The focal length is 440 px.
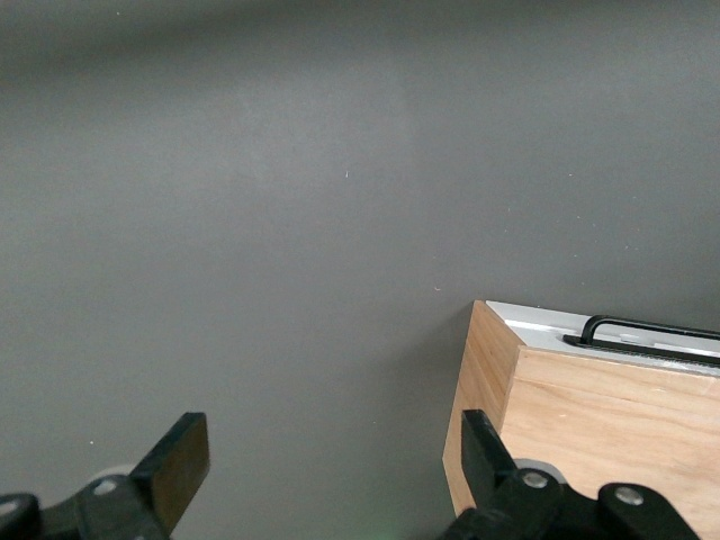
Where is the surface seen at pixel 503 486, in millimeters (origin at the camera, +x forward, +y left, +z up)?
(106, -34, -52)

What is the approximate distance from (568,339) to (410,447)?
313 millimetres

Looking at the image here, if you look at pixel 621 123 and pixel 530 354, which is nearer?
pixel 530 354

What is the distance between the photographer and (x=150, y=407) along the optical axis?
669mm

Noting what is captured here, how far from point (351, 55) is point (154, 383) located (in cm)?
55.4

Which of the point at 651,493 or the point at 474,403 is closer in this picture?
the point at 651,493

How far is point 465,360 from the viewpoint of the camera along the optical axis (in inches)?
24.47

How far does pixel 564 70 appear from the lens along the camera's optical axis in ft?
1.871

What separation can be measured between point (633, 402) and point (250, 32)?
62.9cm

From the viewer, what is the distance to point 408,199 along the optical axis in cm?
60.4

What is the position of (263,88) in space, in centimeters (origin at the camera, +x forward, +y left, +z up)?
(58.7, 13.5, 25.2)

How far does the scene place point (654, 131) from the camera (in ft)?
1.898

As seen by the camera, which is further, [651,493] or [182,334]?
[182,334]

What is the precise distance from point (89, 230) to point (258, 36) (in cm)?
36.4

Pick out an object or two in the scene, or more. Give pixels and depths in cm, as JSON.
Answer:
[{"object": "box", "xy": [586, 428], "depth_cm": 42.7}]

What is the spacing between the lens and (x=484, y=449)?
122 mm

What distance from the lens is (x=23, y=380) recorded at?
26.34 inches

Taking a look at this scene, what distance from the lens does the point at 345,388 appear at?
0.652 metres
